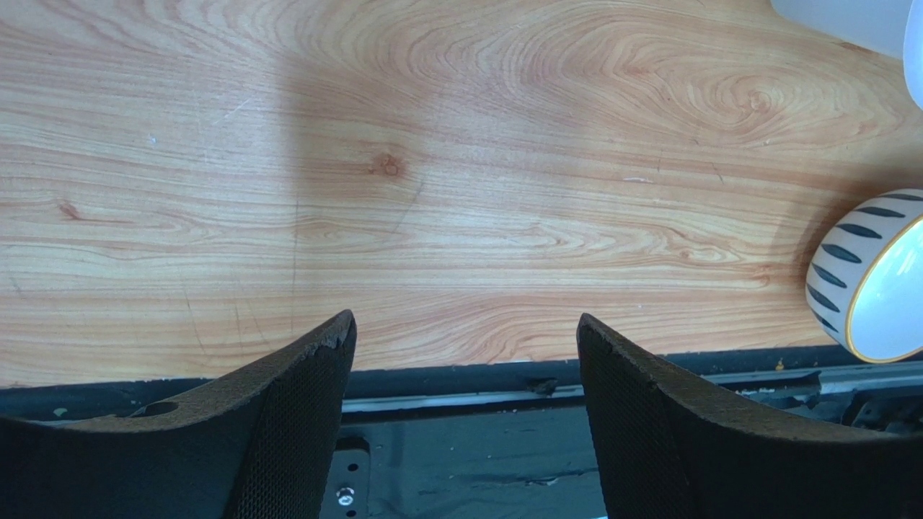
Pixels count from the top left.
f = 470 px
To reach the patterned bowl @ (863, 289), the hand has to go right.
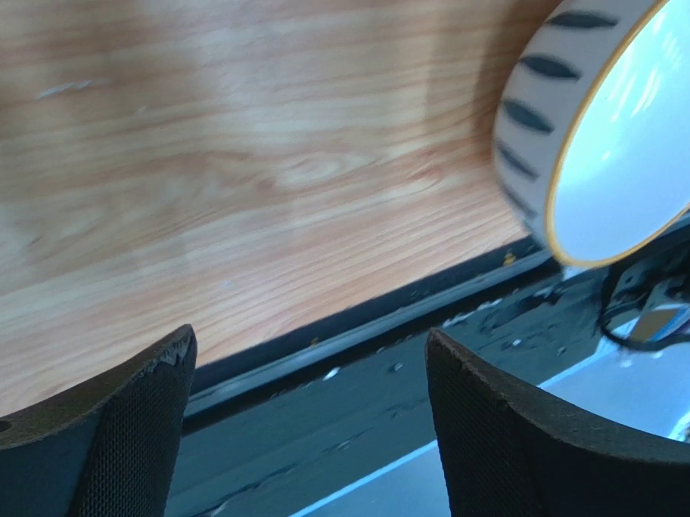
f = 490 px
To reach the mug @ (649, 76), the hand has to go right.
